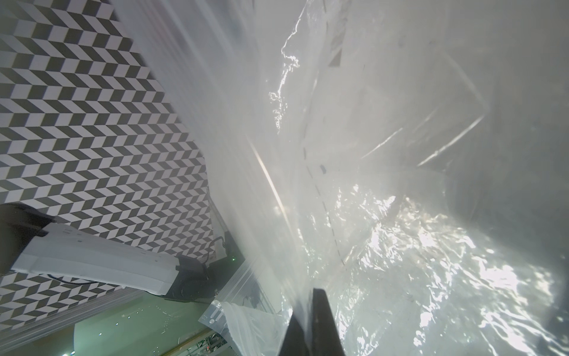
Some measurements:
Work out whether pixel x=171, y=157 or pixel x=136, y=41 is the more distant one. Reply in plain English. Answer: Pixel x=171, y=157, by depth.
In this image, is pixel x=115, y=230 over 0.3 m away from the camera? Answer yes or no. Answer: yes
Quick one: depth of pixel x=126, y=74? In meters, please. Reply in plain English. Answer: 0.441 m, roughly.
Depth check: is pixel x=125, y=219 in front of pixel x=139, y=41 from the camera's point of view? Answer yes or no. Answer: no
